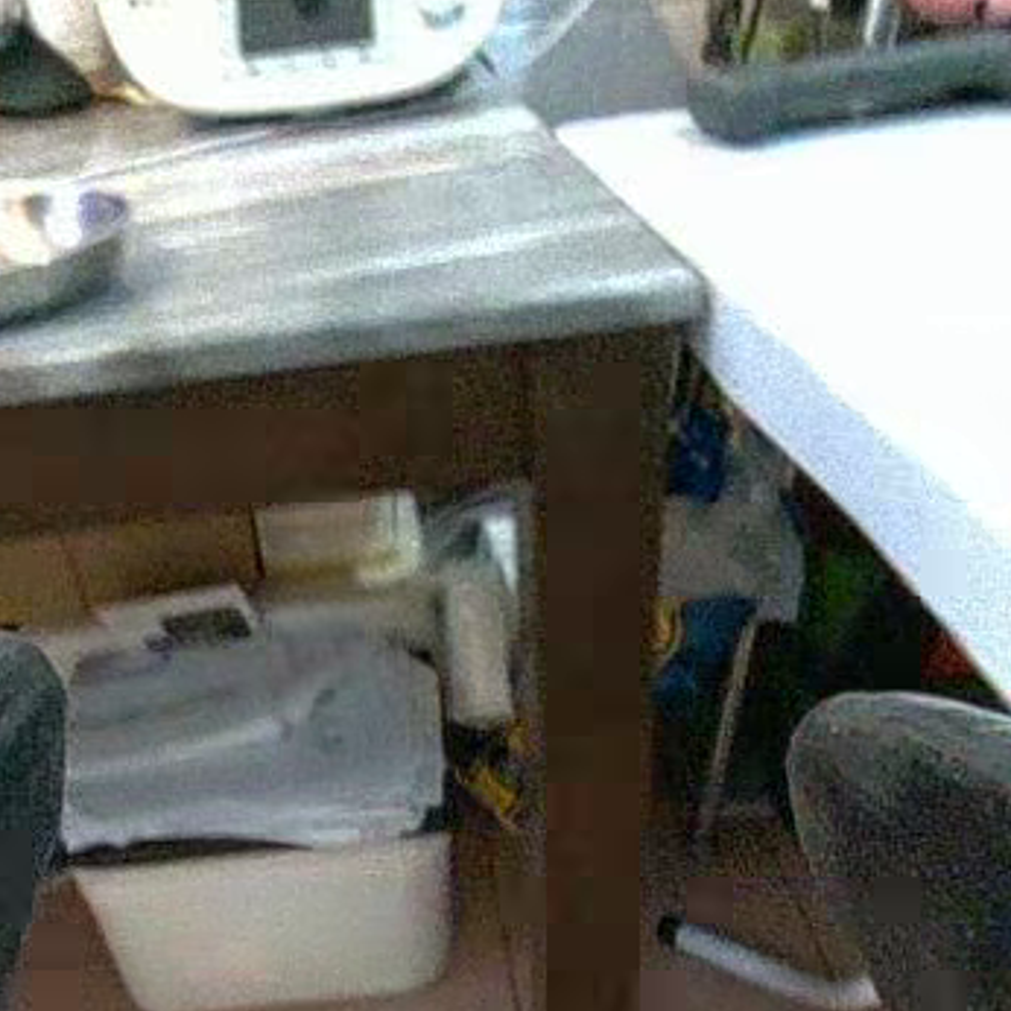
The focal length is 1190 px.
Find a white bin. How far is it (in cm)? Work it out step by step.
Position in the image: (331, 921)
Opposite edges: (110, 943), (450, 912)
Apparent size = √((450 - 110)² + (943 - 912)²) = 341 px
Real size ≈ 29.1 cm
Depth = focal length · real size / apparent size = 1190 · 29.1 / 341 = 101.6 cm
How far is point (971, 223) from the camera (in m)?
0.49
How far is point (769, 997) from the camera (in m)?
1.03
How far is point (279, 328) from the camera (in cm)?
46.9
